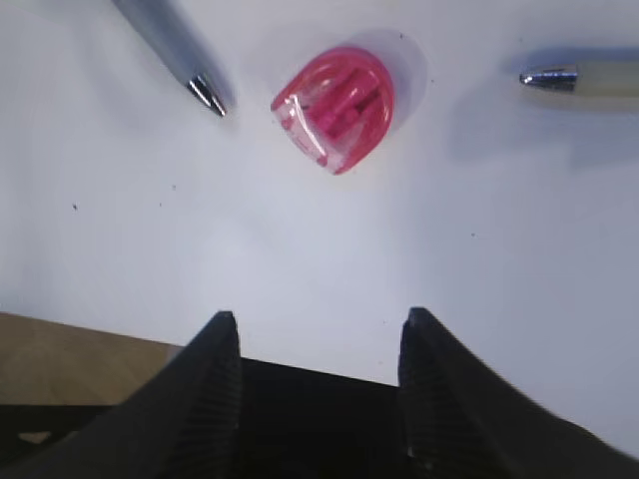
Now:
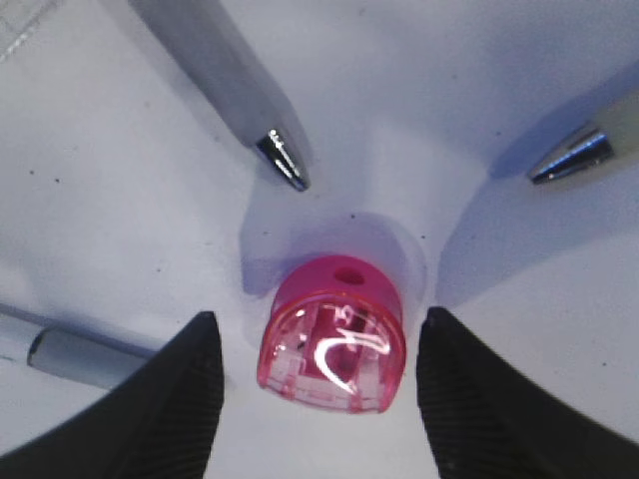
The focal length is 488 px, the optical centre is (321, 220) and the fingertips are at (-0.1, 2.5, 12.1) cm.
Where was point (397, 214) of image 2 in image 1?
[428, 54]
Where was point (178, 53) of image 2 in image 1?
out of view
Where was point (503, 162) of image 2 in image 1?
[510, 61]
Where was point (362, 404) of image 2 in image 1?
[327, 163]
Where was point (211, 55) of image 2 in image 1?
out of view
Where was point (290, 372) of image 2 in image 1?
[292, 115]
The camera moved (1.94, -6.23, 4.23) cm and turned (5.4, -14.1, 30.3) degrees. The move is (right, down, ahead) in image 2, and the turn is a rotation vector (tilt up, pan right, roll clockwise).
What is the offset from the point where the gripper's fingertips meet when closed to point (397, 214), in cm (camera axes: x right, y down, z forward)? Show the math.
Match in image 1: (428, 54)
Lens distortion: small
With the camera's turn undone = (428, 54) rotated by (-5.4, 14.1, -30.3) degrees = (458, 30)
Parallax in y = 30 - 214 = -184 px
Pixels from centre = 30 - 220 = -190 px
Depth = (focal length * move down - pixels from centre * move ahead) / parallax = (488 * (-6.23) - (-190) * 4.23) / (-184) = (-3040.24 - (-803.7)) / (-184) = -2236.54 / (-184) = 12.2 cm
Right of the camera = (x - centre x) * depth / focal length = (397 - 321) * 12.2 / 488 = 1.9 cm
Down from the camera = (y - centre y) * depth / focal length = (214 - 220) * 12.2 / 488 = -0.1 cm
Offset = (right, down, depth) - fingertips = (1.9, -0.1, 12.2) - (-0.1, 2.5, 12.1) = (2.0, -2.6, 0.1) cm
If I closed now, would that point be between the fingertips? no
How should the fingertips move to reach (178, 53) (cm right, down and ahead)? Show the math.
Match in image 1: out of view, so can't triangulate
Estimated depth ≈ 10.4 cm
Right of the camera = (x - centre x) * depth / focal length = (178 - 321) * 10.4 / 488 = -3.0 cm
Down from the camera = (y - centre y) * depth / focal length = (53 - 220) * 10.4 / 488 = -3.6 cm
Offset = (right, down, depth) - fingertips = (-3.0, -3.6, 10.4) - (-0.1, 2.5, 12.1) = (-2.9, -6.1, -1.7) cm
If I closed now, would that point be between the fingertips? no
